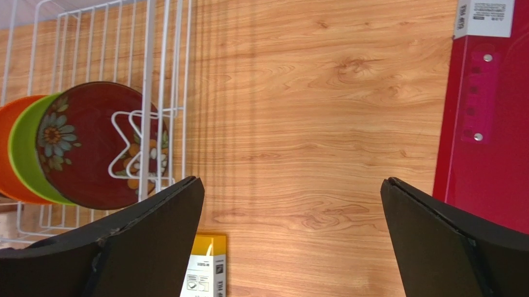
Splitting the image down the middle and listing items per half, on which half's list, left or right, does the lime green plate near (22, 155) not appear?

Right

Want the orange plate near (1, 177) closer to the image centre? Push it from which side, right or left?

Left

